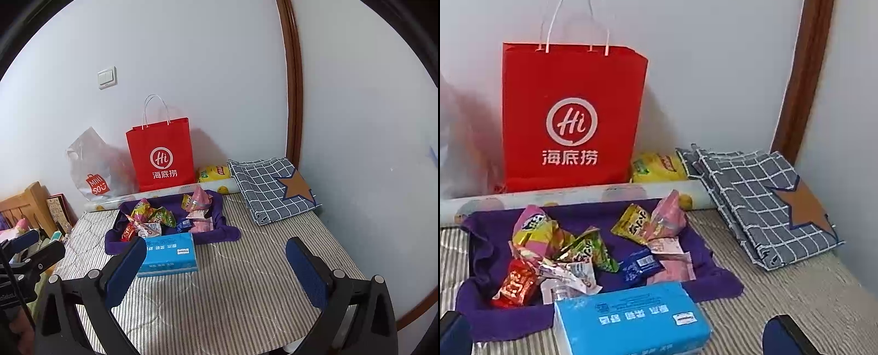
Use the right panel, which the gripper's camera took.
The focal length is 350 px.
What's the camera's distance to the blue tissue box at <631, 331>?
approximately 0.324 meters
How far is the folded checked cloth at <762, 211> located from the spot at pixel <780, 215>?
approximately 0.044 meters
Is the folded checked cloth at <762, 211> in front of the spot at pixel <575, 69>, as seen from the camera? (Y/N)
N
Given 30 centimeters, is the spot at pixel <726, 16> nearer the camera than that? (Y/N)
N
